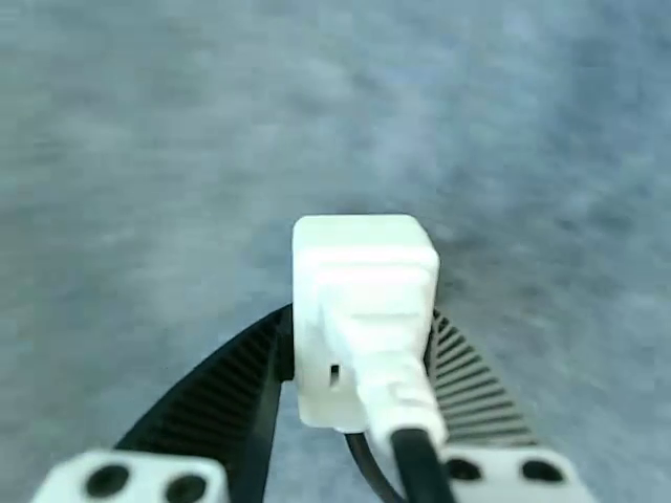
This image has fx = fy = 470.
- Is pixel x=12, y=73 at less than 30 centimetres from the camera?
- yes
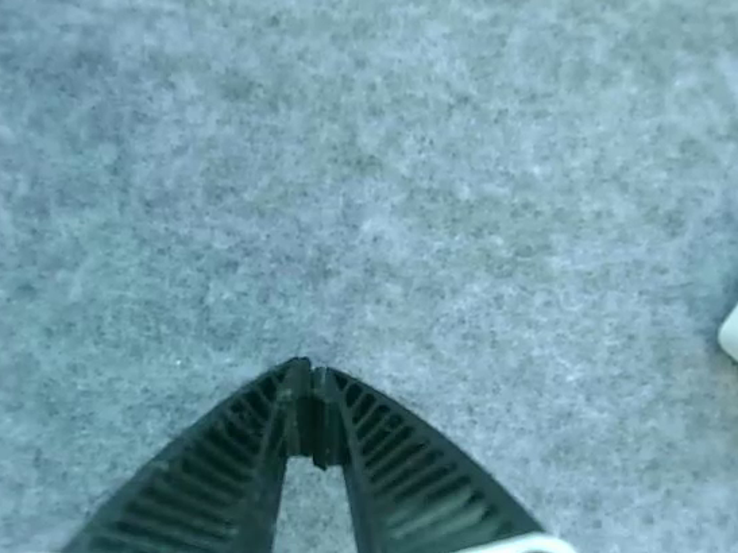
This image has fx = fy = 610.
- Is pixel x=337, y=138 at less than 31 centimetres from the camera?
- yes
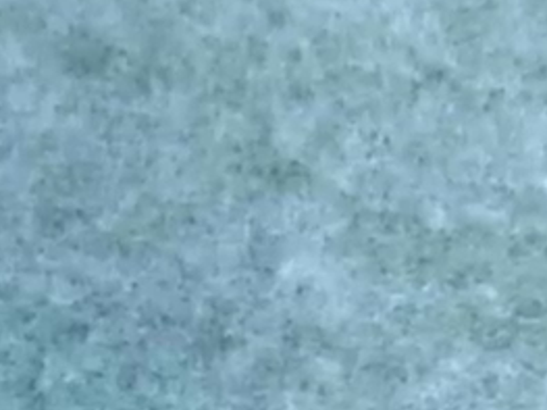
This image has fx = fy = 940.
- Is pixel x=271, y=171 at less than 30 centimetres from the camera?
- yes
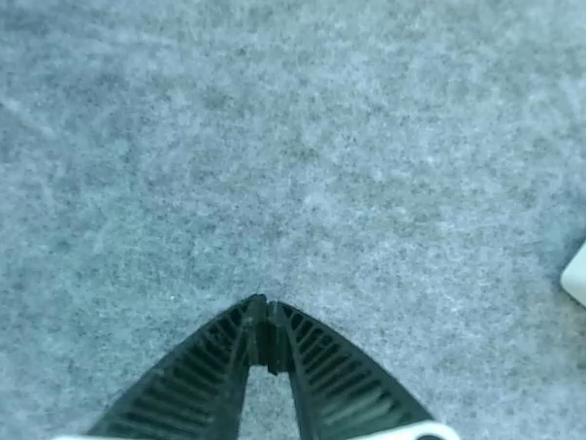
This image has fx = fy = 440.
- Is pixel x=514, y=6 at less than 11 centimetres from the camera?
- no
